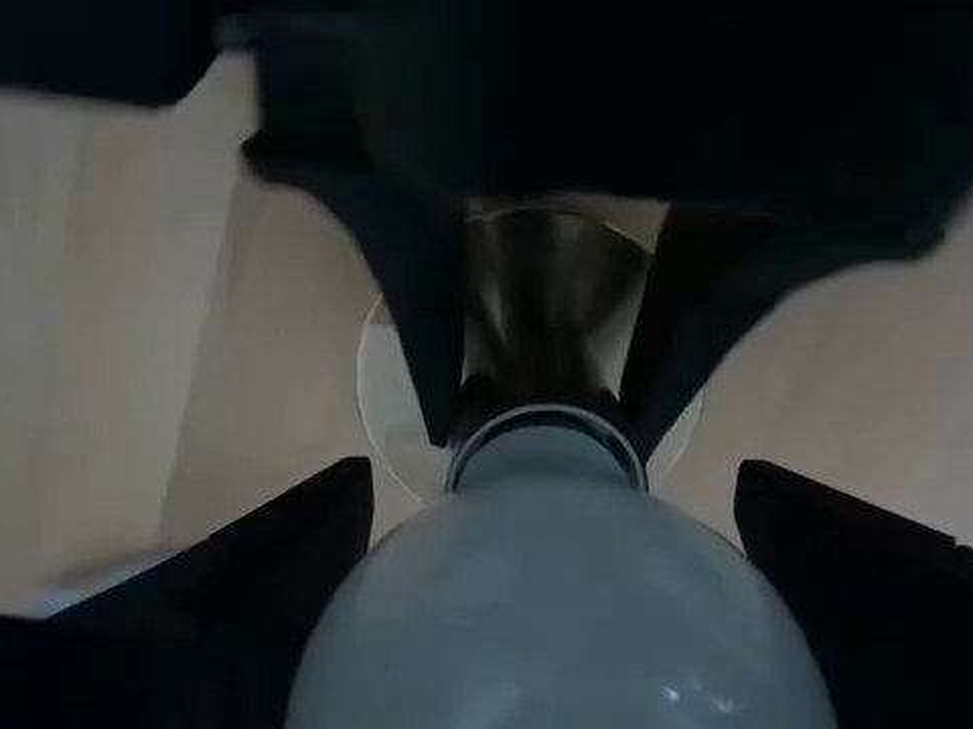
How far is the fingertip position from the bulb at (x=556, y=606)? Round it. 2 inches.
